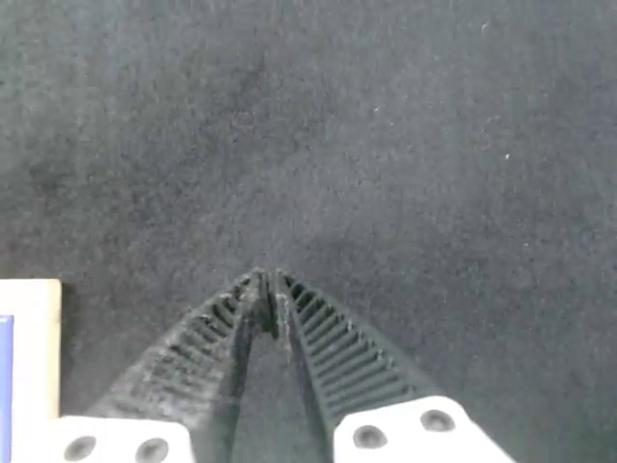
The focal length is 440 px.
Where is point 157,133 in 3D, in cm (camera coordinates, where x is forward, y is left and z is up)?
(15.1, 5.0, 3.2)

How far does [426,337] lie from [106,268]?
0.361 feet

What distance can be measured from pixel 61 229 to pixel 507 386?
0.159 metres

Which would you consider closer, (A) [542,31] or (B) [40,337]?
(B) [40,337]

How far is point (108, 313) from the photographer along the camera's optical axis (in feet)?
0.478

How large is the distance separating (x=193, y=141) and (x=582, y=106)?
0.455ft

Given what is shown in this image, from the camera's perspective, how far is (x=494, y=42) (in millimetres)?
158

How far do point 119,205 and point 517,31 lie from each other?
0.154 metres

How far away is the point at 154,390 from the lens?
0.262 ft

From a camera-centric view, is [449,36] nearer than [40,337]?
No

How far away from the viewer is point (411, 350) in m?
0.148

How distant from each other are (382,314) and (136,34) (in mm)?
129

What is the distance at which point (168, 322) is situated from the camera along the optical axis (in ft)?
0.479

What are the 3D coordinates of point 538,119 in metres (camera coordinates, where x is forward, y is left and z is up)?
(0.156, -0.083, 0.038)

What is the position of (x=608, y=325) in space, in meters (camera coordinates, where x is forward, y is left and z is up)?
(0.150, -0.105, -0.034)

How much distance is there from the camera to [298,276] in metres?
0.149

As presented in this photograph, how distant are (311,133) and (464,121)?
0.177 ft

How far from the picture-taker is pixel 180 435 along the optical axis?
69 mm

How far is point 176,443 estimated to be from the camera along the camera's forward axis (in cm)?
6.9

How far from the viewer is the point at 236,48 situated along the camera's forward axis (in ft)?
0.508
